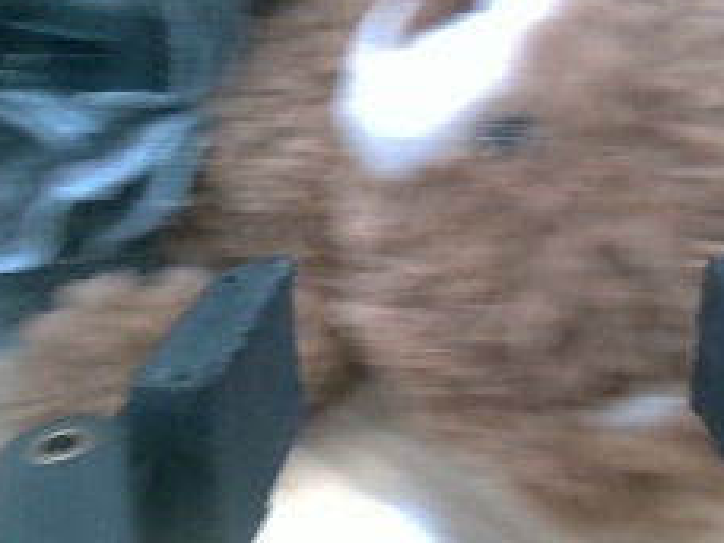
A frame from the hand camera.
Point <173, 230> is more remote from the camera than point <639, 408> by 10 centimeters.
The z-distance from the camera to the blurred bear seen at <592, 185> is 13 centimeters.
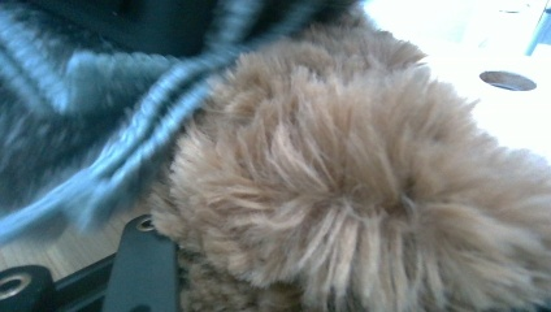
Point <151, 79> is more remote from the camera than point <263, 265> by 2 centimeters.
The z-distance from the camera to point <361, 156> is 6 centimeters.
